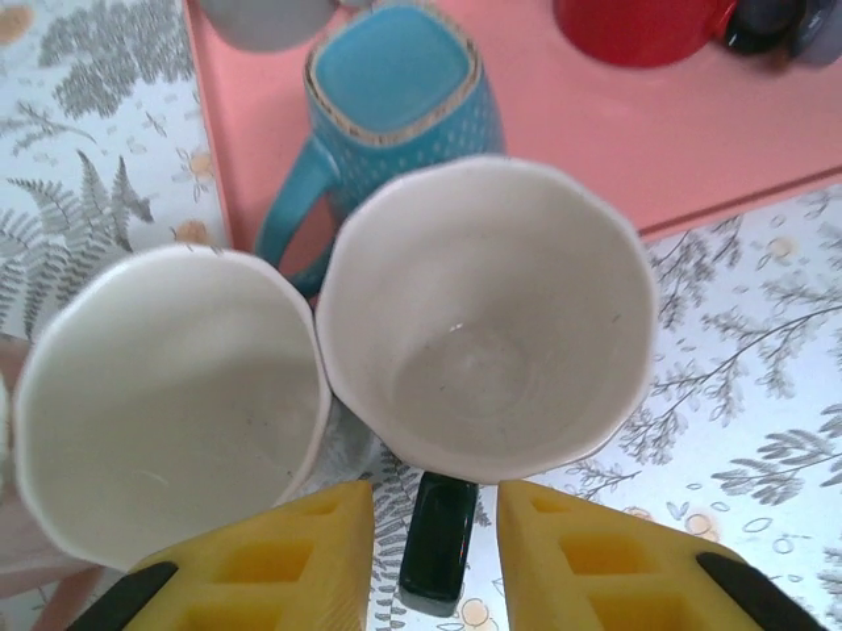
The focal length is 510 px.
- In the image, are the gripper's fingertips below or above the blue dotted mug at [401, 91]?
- In the image, the gripper's fingertips are below the blue dotted mug at [401, 91].
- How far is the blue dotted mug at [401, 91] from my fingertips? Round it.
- I'd put it at 12 centimetres.
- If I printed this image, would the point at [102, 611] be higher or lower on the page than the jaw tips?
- In the image, the point at [102, 611] appears lower than the jaw tips.
